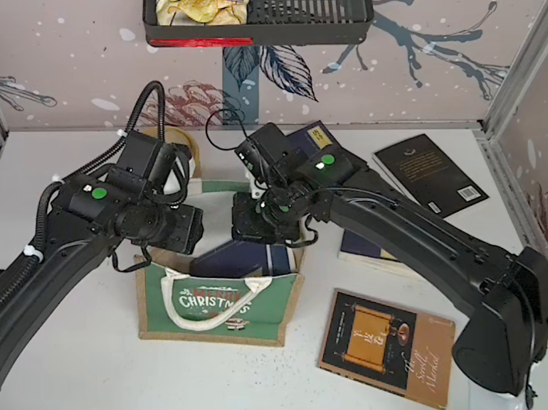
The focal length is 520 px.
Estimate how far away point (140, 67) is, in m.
1.154
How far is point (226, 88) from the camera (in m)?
1.206
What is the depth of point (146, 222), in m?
0.633
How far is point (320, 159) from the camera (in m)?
0.595
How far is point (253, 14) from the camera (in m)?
1.071
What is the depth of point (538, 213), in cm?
111.4
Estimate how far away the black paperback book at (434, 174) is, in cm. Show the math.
Endpoints: (401, 141), (467, 207)
Physical size ≈ 20.0 cm
Size in pixels = √((467 − 401)² + (207 − 141)²) = 93 px
Depth = focal length × physical size / size in pixels = 520 × 20.0 / 93 = 111.8 cm
